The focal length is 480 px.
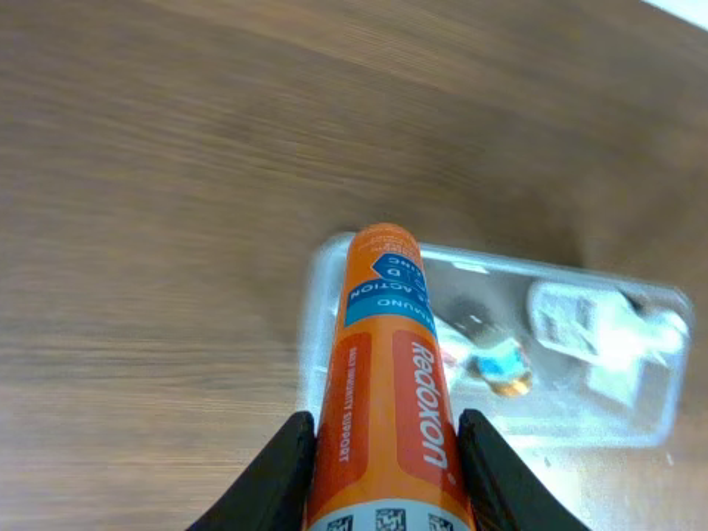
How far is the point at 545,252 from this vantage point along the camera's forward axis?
45.3cm

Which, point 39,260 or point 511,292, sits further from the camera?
point 511,292

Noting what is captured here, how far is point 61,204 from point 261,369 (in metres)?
0.186

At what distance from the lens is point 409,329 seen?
0.367ft

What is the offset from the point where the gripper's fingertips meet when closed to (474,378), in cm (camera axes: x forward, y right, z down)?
(34.9, 10.7, 7.3)

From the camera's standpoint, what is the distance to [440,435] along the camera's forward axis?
0.086 metres

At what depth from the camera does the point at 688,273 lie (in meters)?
0.508

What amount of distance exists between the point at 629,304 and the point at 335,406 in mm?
340

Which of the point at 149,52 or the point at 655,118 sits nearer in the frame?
the point at 149,52

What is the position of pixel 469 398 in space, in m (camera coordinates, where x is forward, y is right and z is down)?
(0.446, 0.110, 0.127)

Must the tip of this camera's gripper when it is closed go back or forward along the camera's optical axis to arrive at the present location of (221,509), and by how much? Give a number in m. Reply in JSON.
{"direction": "back", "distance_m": 0.034}

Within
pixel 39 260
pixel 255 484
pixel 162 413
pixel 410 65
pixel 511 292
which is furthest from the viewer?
pixel 511 292

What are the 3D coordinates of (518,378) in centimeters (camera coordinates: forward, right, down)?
(40.4, 14.3, 9.8)

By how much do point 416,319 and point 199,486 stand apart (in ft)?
1.127

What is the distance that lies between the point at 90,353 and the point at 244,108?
21.2 cm

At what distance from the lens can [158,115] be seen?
1.168 feet

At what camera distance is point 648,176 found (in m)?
0.480

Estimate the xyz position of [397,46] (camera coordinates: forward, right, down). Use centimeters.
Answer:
(39.7, 3.7, -18.3)

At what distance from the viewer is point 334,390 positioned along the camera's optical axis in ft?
0.330

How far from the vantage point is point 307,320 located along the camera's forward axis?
39.8cm

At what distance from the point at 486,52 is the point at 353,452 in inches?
16.57

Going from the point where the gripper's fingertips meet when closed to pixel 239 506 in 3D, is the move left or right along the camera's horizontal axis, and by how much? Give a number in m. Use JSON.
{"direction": "left", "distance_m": 0.021}

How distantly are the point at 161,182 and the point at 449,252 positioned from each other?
0.788 ft

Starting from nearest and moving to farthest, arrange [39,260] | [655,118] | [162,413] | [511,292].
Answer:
[39,260] < [162,413] < [511,292] < [655,118]

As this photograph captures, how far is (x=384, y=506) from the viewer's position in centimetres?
7.0

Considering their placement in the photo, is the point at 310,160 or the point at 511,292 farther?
the point at 511,292

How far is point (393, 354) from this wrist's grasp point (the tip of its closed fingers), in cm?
1.7
